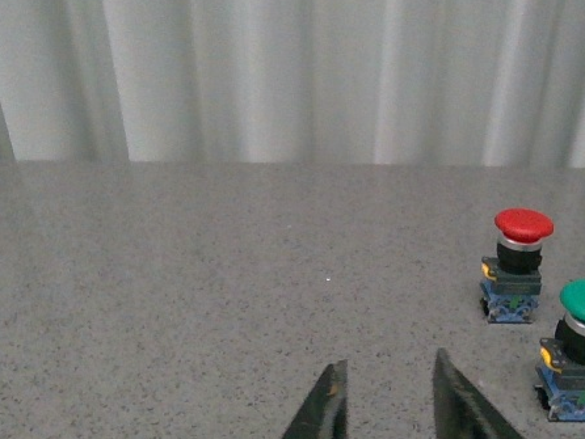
How far is the red button @ 524,226 from where the picture was taken?
=> 14 inches
Should the TCP slide left or right to align with the red button @ 524,226?
=> Right
